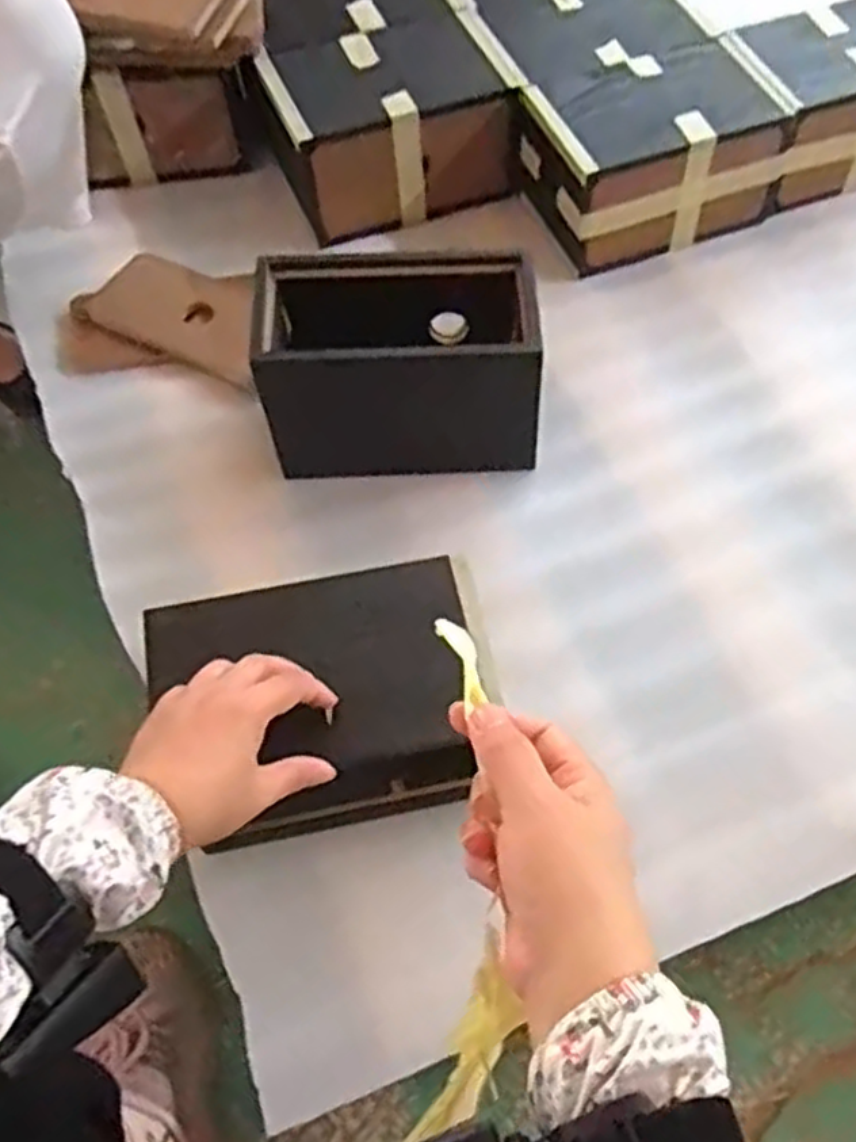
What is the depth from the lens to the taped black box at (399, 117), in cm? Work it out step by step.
Edge pixels: (277, 153), (508, 93)
Real span across the line of sight ≈ 23.6 cm
Span in the image = √((508 − 277)² + (153 − 93)²) = 239 px
Focal length ≈ 920 px
Depth = focal length × real span / span in the image = 920 × 23.6 / 239 = 90.8 cm
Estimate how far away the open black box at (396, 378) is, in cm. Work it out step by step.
Edge pixels: (250, 365), (543, 365)
Real span across the line of sight ≈ 23.9 cm
Span in the image = 543 − 250 = 293 px
Depth = focal length × real span / span in the image = 920 × 23.9 / 293 = 75.0 cm
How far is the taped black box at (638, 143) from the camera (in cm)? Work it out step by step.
Edge pixels: (524, 190), (789, 117)
Real span across the line of sight ≈ 26.7 cm
Span in the image = √((789 − 524)² + (190 − 117)²) = 275 px
Depth = focal length × real span / span in the image = 920 × 26.7 / 275 = 89.3 cm
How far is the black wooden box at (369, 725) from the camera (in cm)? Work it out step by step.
Edge pixels: (147, 691), (475, 630)
Real span across the line of sight ≈ 22.4 cm
Span in the image = √((475 − 147)² + (691 − 630)²) = 334 px
Depth = focal length × real span / span in the image = 920 × 22.4 / 334 = 61.7 cm
